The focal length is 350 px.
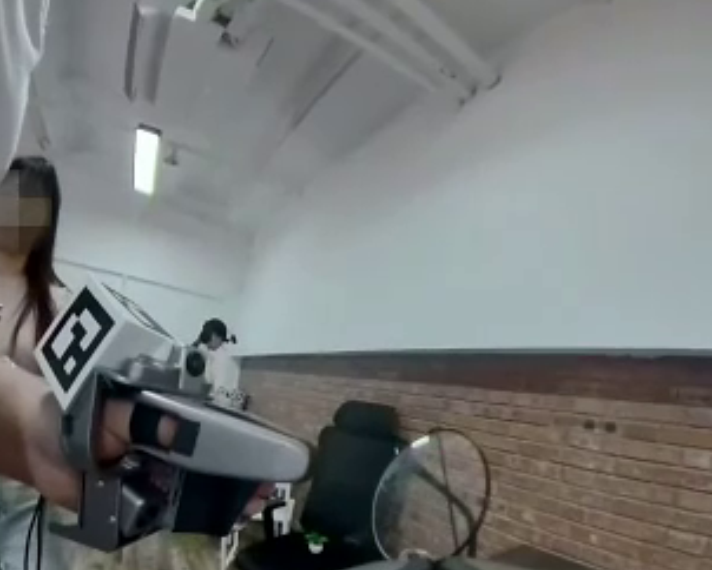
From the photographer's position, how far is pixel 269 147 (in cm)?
338.6

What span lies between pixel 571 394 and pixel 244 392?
4.09 meters

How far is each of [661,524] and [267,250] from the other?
4393mm

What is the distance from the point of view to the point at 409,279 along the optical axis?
1.76 meters

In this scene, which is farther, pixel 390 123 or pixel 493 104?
pixel 390 123

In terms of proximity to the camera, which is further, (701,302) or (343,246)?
(343,246)

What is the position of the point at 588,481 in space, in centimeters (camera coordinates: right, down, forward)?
(69.8, 57.4, 80.5)

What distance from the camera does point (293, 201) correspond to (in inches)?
161.99

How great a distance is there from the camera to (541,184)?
1.24 meters

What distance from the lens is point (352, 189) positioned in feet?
9.09

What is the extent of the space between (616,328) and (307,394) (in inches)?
90.48

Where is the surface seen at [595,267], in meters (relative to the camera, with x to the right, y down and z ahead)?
(0.710, -0.088, 0.938)

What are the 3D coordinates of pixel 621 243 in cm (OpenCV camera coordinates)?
(76.4, -16.4, 88.8)

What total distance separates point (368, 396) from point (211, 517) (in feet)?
6.03

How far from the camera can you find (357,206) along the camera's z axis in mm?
2573

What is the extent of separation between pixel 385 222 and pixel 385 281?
0.41 metres

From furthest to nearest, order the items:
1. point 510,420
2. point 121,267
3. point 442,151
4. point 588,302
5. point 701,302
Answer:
1. point 121,267
2. point 442,151
3. point 510,420
4. point 588,302
5. point 701,302

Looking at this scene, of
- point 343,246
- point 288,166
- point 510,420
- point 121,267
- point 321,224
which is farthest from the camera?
point 121,267

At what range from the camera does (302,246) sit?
3323mm

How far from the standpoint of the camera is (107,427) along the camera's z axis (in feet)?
0.63

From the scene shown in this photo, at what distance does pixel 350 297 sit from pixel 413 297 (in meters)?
0.64

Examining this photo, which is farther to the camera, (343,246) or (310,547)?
(343,246)

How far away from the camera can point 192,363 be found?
25.1cm
